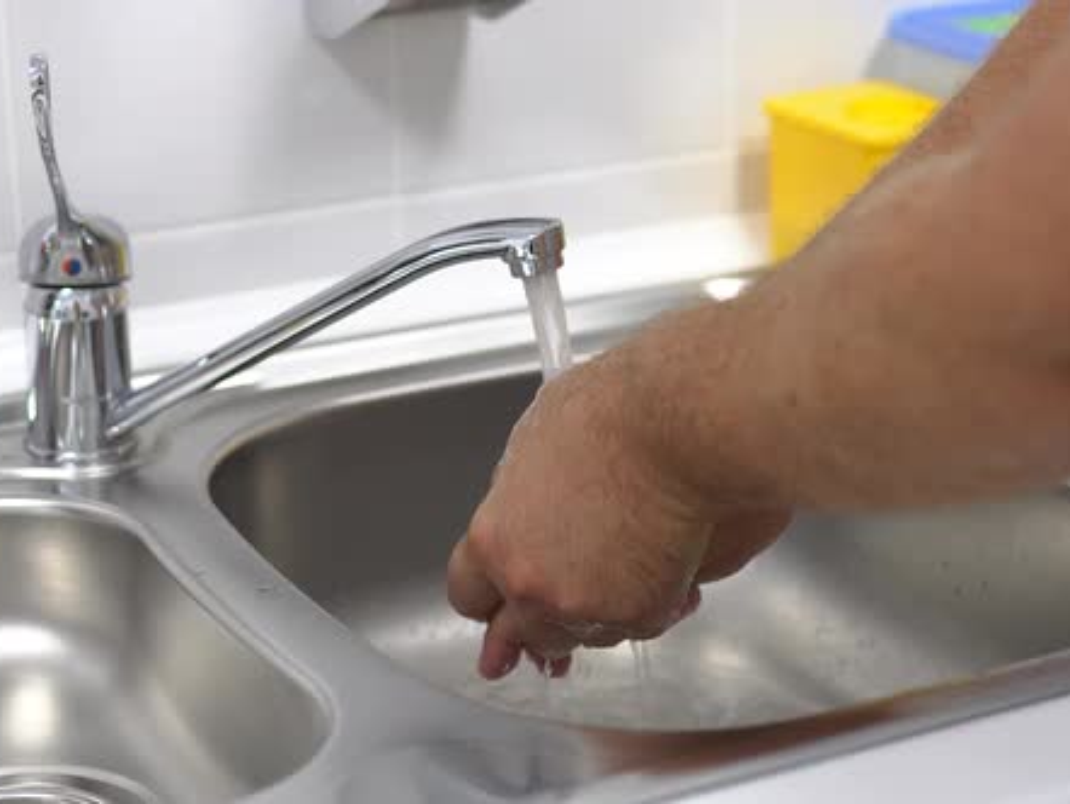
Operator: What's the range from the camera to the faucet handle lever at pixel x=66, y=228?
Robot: Seen from the camera, the faucet handle lever at pixel x=66, y=228 lies at a depth of 1.62m.
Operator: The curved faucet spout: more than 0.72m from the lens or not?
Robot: yes
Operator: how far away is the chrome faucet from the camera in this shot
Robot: From the viewpoint of this photo, the chrome faucet is 1.65m away.
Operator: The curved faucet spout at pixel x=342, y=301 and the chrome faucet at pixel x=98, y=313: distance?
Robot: A string stretched from the curved faucet spout at pixel x=342, y=301 to the chrome faucet at pixel x=98, y=313 would measure 0.12m.
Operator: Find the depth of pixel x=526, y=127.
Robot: The distance between the lens and pixel x=526, y=127 is 1.87m.
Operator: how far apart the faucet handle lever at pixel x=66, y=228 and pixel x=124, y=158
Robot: The real-world distance between the faucet handle lever at pixel x=66, y=228 and pixel x=124, y=158 is approximately 0.15m.
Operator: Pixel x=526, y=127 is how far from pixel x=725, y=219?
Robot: The real-world distance between pixel x=725, y=219 and pixel x=526, y=127 is approximately 0.14m.
